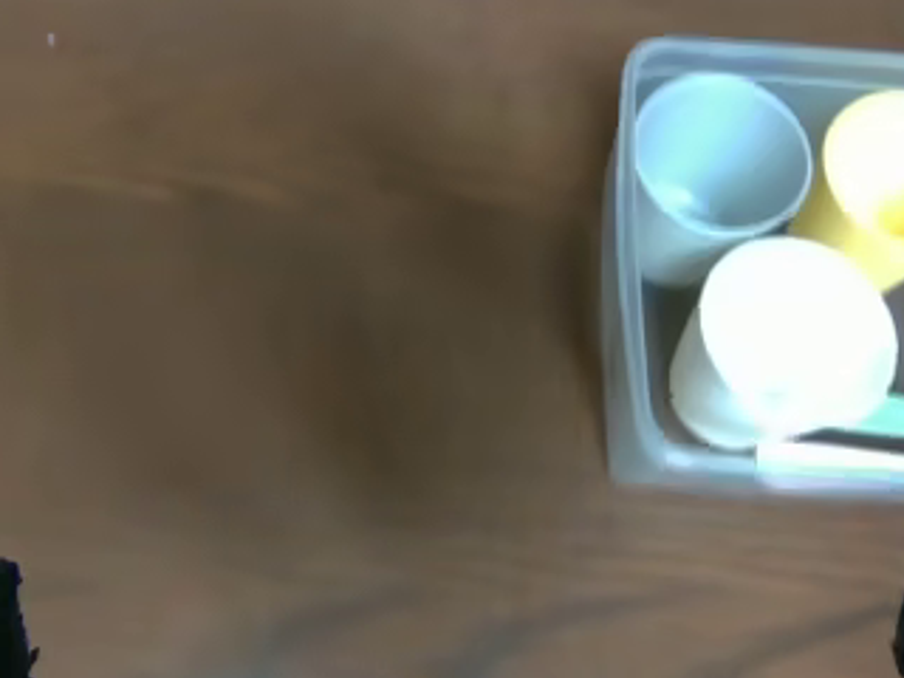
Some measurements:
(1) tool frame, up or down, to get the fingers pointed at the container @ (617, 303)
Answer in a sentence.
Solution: In the end effector's frame, the vertical direction toward the container @ (617, 303) is down.
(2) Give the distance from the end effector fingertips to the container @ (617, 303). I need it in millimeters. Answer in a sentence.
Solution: The container @ (617, 303) sits 290mm from the gripper's fingertips.
